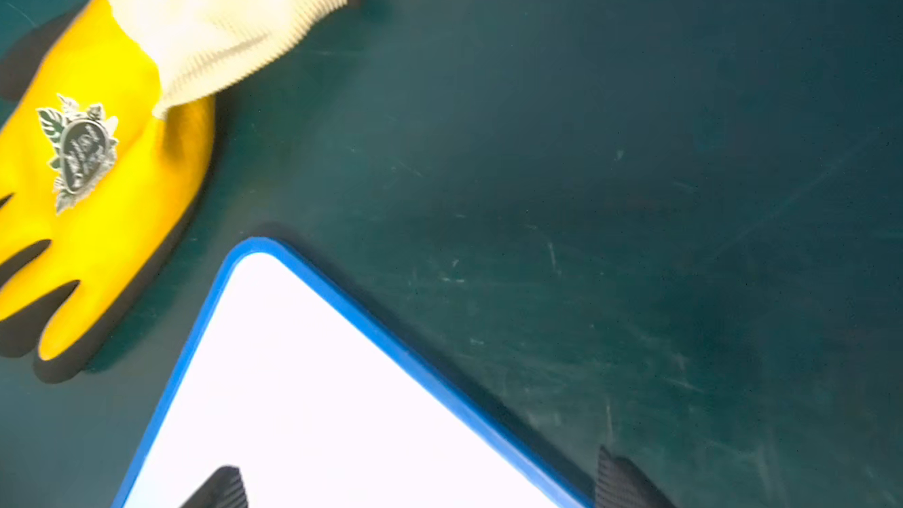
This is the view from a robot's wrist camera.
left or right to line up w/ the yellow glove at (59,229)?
left

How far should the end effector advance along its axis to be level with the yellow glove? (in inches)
4.1 inches

